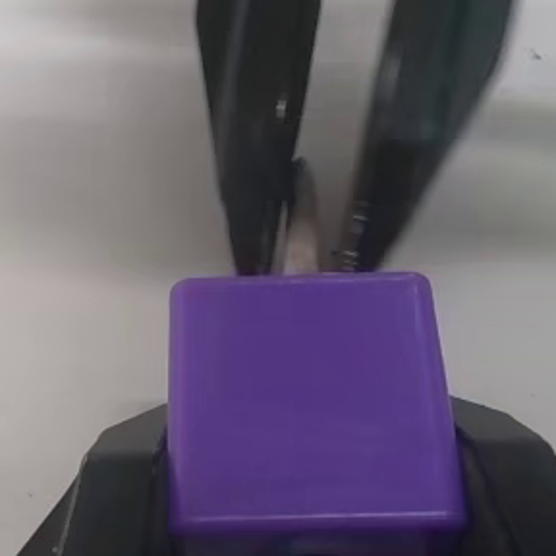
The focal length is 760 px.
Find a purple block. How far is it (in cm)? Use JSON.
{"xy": [311, 396], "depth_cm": 7.8}
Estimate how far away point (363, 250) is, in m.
0.10
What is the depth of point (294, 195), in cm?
11.0
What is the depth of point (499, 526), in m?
0.07
